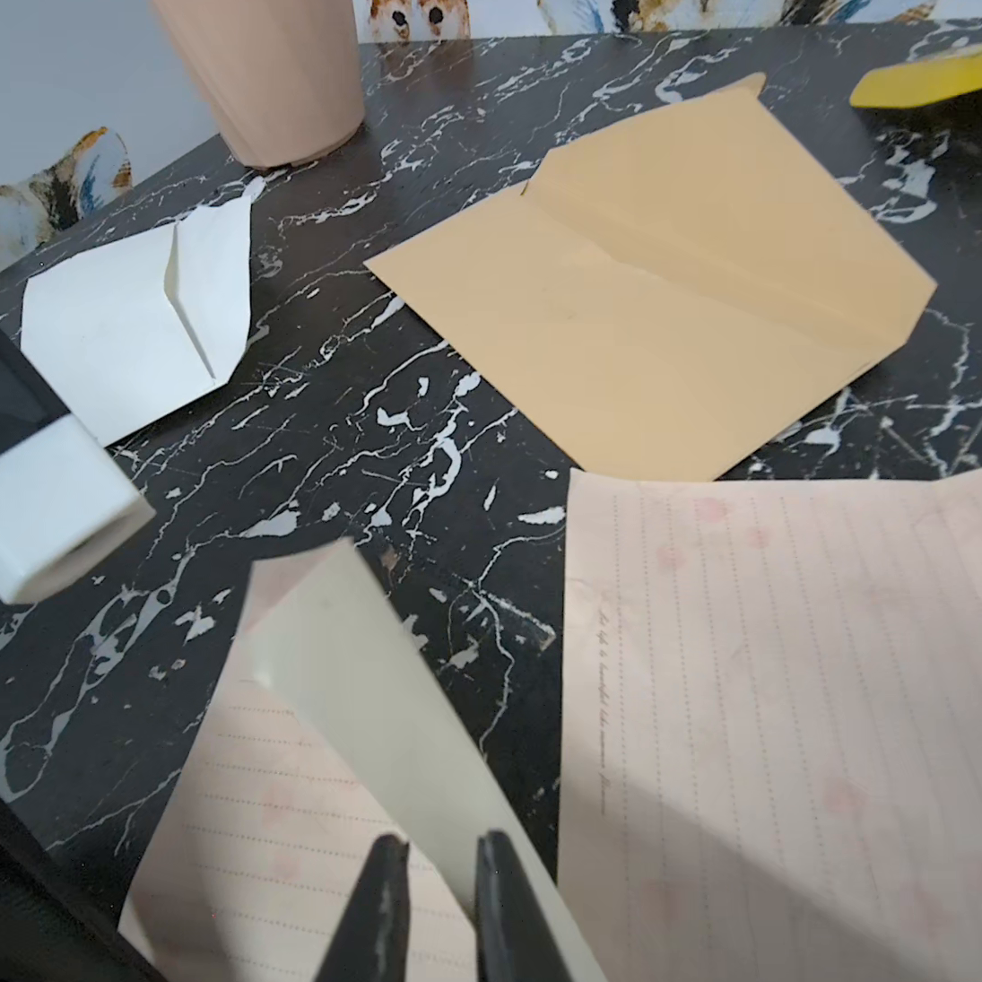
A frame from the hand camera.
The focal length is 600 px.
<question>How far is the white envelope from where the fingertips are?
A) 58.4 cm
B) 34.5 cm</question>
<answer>B) 34.5 cm</answer>
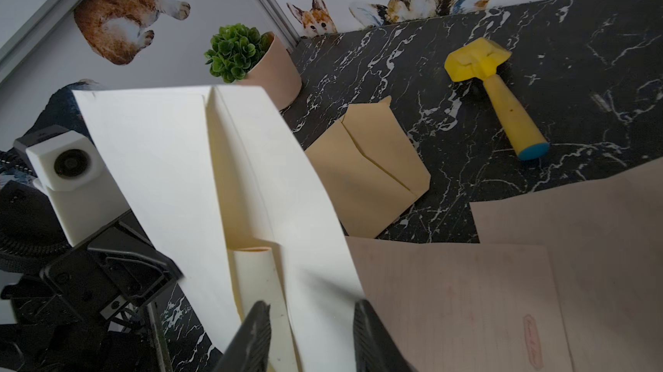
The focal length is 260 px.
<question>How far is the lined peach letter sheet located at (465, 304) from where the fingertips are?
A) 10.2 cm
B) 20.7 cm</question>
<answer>B) 20.7 cm</answer>
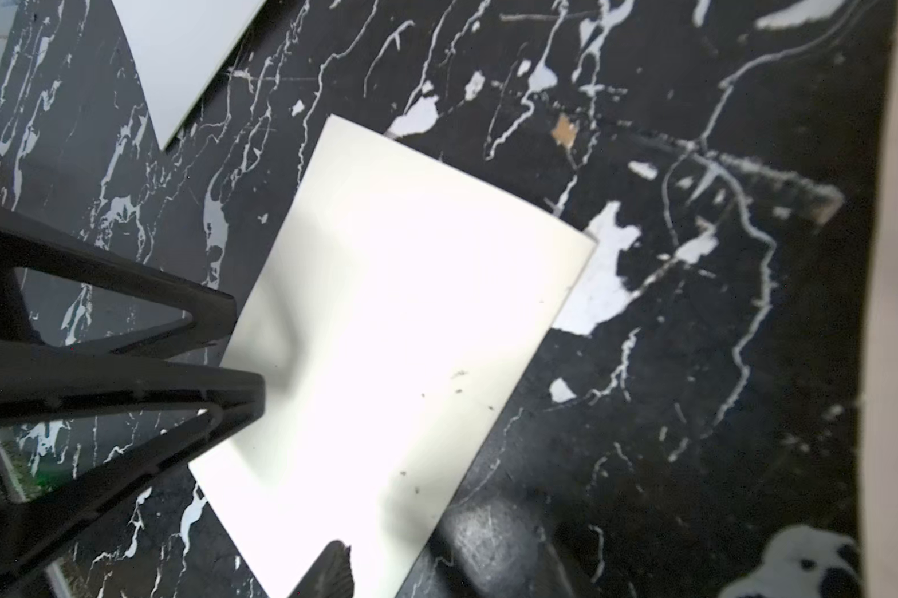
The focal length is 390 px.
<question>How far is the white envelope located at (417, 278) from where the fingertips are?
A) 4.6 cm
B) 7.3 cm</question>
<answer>B) 7.3 cm</answer>
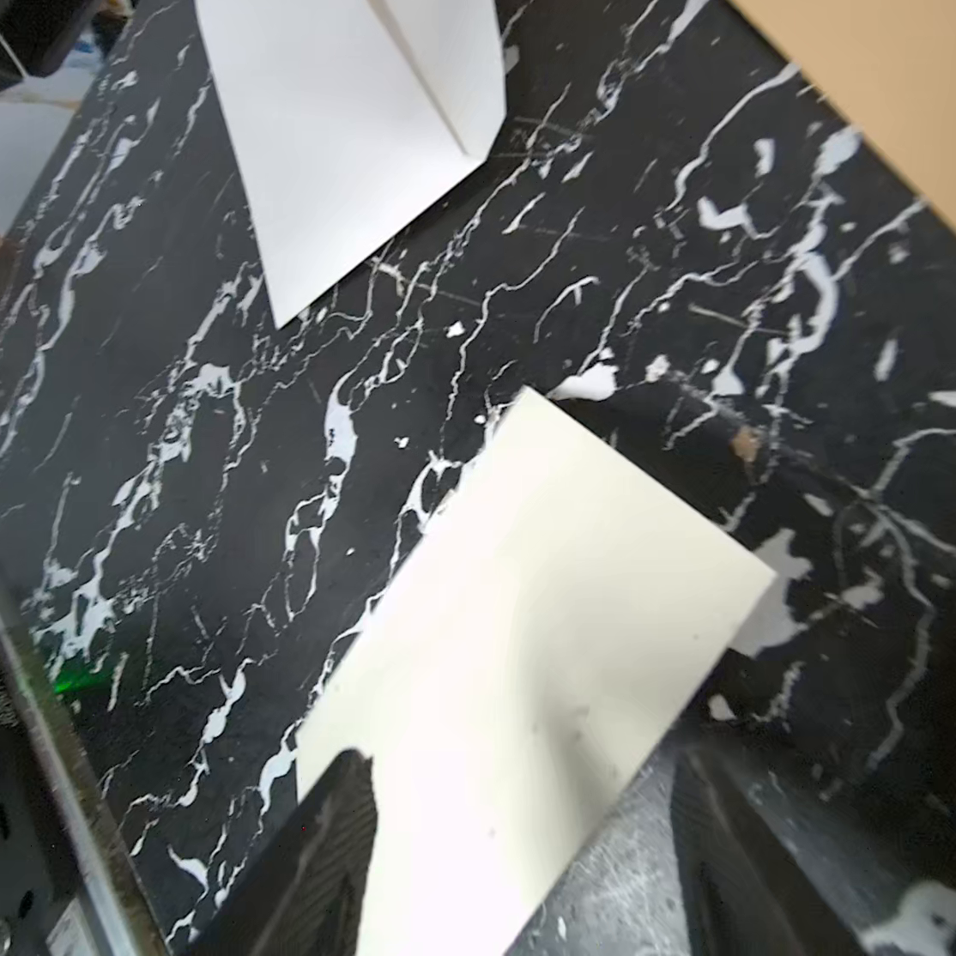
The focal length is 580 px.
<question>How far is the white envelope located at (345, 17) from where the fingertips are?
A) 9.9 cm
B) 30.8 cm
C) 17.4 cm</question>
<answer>B) 30.8 cm</answer>
